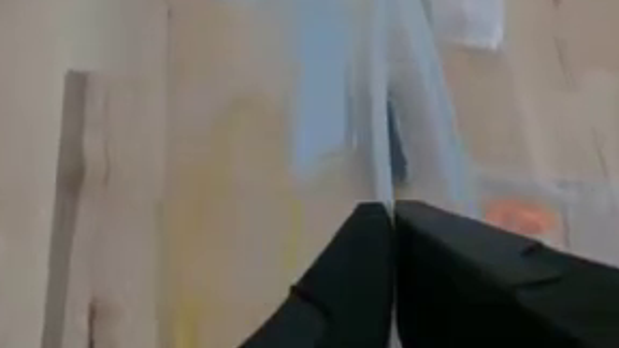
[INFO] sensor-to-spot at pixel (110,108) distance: 30.6 cm.
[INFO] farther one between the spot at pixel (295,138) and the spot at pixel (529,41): The spot at pixel (529,41).
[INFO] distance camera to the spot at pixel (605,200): 34.4 cm.
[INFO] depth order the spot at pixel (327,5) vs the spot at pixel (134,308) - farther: The spot at pixel (327,5).
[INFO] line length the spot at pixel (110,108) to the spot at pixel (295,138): 8.3 cm.
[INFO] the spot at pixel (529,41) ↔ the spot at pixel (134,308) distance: 24.1 cm.
